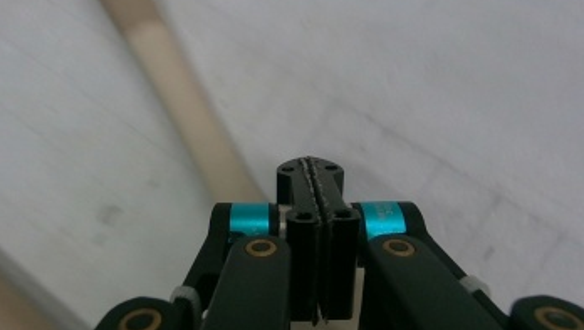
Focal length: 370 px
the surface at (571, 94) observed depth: 0.11 meters
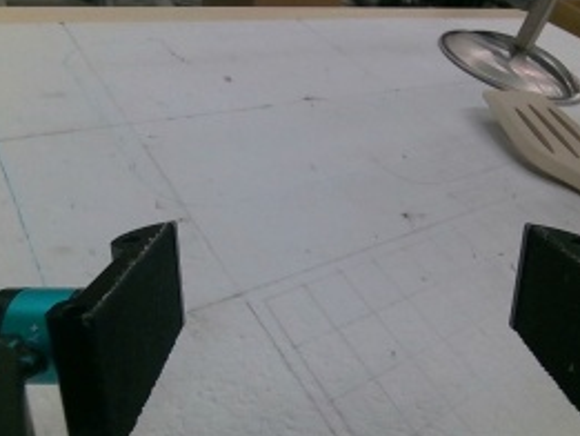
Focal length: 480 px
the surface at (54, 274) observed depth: 0.18 meters
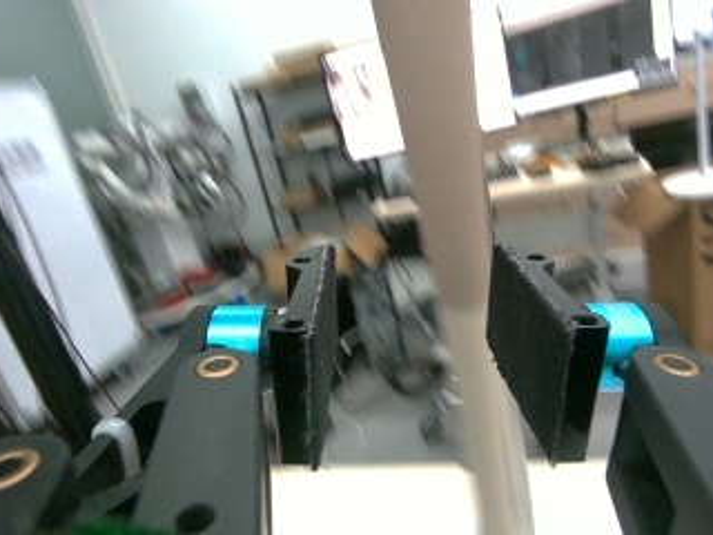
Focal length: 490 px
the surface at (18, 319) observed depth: 1.25 meters
